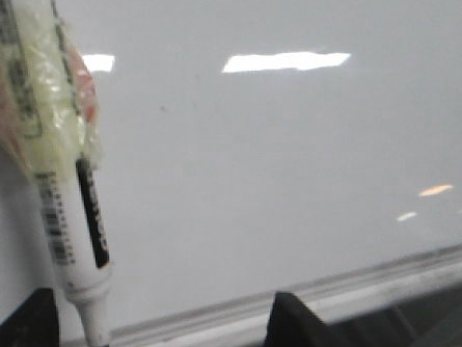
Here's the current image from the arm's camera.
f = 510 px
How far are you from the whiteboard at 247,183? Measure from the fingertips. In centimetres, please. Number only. 8.4
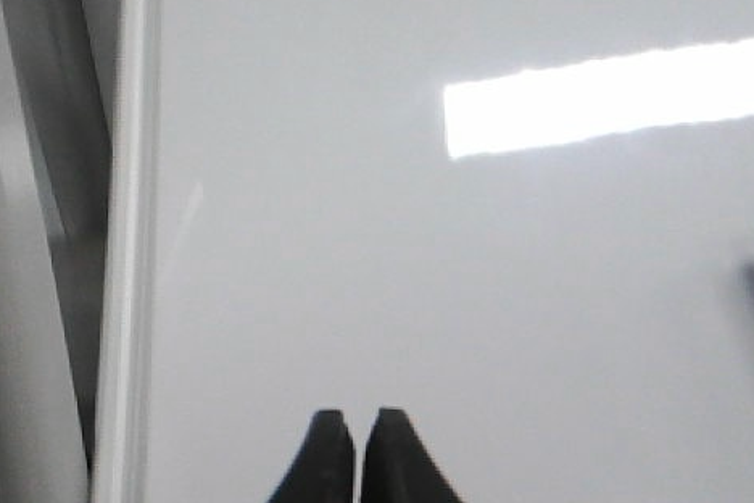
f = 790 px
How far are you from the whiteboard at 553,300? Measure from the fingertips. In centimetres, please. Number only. 19.5
